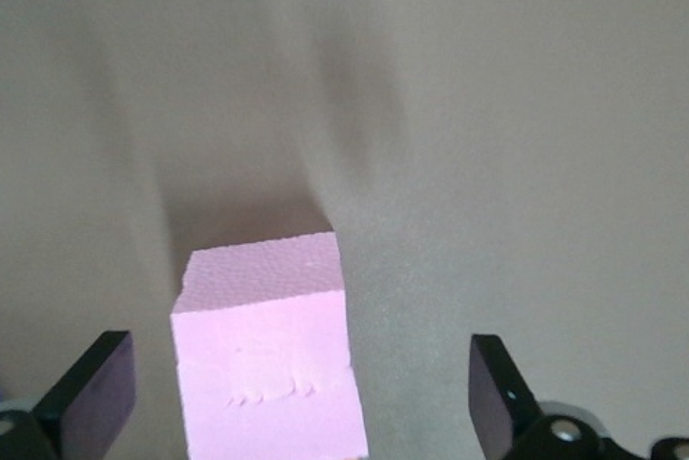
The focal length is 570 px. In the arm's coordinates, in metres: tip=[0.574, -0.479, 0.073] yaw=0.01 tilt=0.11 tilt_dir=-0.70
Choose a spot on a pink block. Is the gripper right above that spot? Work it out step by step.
Pink block: pixel (271, 406)
Going straight down, the gripper lands at: (301, 357)
Gap right in the image ≈ -0.009 m
Gap up in the image ≈ -0.014 m
Image right, in the arm's axes = (cos(yaw), sin(yaw)) = (cos(0.01), sin(0.01)) = (1.000, 0.010)
Image up, in the arm's axes = (-sin(yaw), cos(yaw)) = (-0.010, 1.000)
Move = gap right · image right + gap up · image up = -0.009 · (1.000, 0.010) + (-0.014) · (-0.010, 1.000) = (-0.009, -0.014) m
New position = tip + move = (0.574, -0.479) + (-0.009, -0.014) = (0.565, -0.493) m
Length of the move = √((-0.009)² + (-0.014)²) = 0.017 m
Lined up (within 0.02 m)? 0.017 < 0.02, so yes
